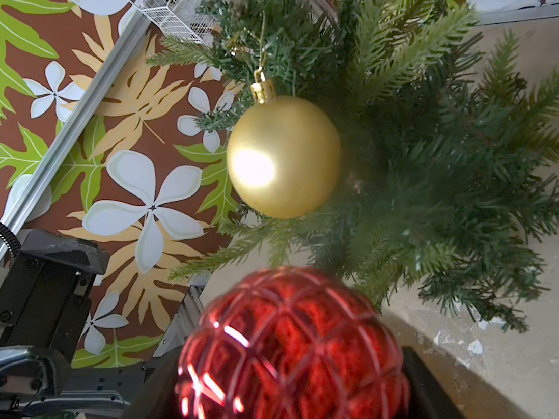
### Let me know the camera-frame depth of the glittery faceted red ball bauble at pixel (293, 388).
The glittery faceted red ball bauble at pixel (293, 388) sits about 0.063 m away.

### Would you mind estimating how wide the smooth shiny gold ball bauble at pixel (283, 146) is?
0.055 m

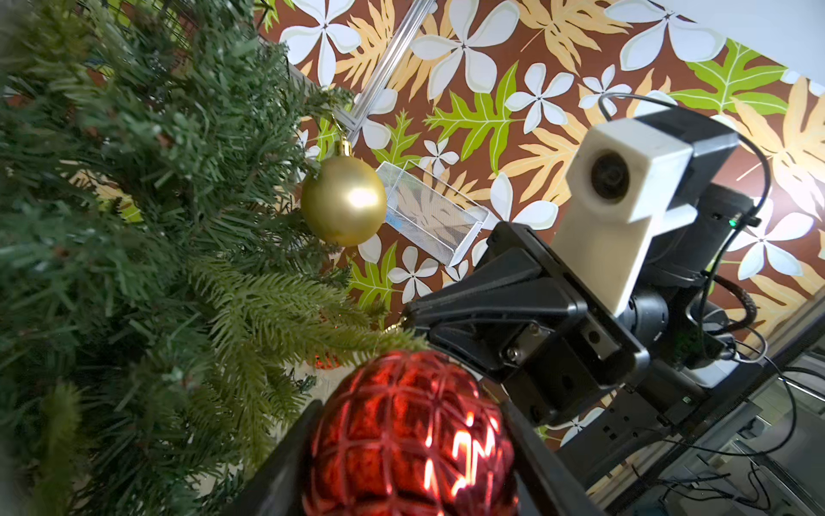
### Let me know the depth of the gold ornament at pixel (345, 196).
The gold ornament at pixel (345, 196) sits about 0.177 m away.

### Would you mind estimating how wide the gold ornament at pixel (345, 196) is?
0.053 m

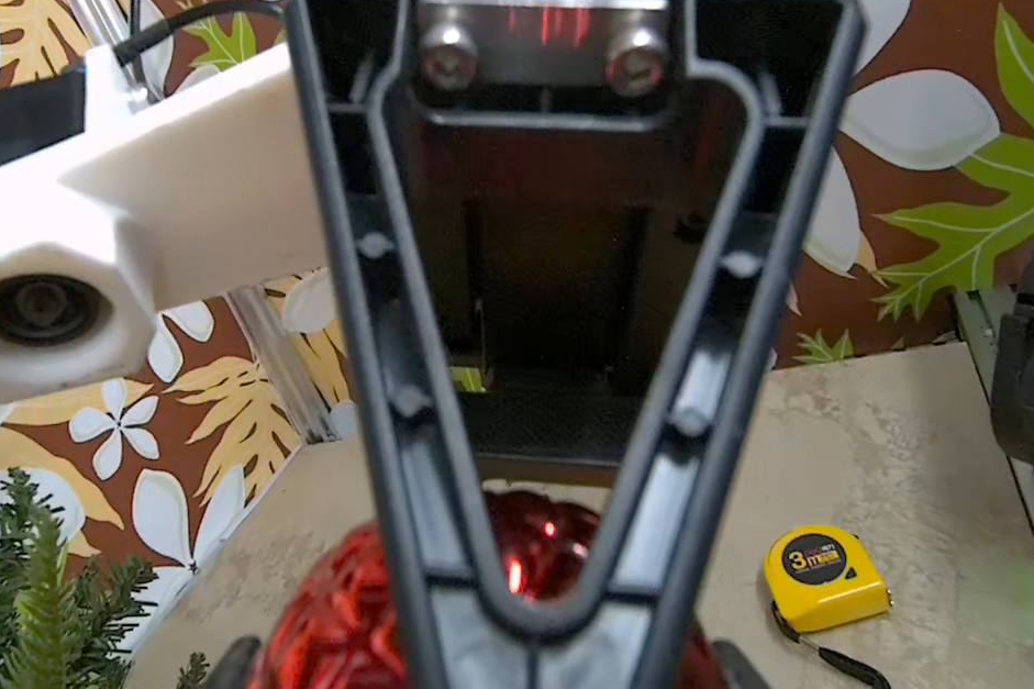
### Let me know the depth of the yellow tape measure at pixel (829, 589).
The yellow tape measure at pixel (829, 589) sits about 0.405 m away.

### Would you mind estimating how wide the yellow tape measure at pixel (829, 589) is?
0.056 m

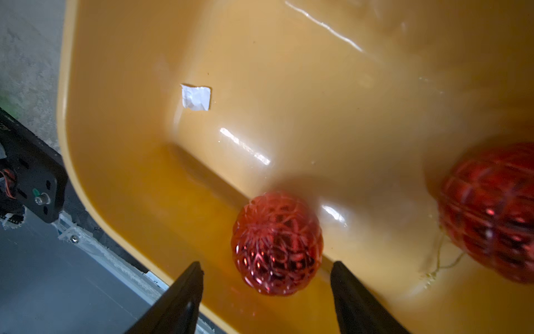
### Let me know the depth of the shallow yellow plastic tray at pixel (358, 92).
The shallow yellow plastic tray at pixel (358, 92) sits about 0.109 m away.

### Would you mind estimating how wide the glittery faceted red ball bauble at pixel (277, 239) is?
0.053 m

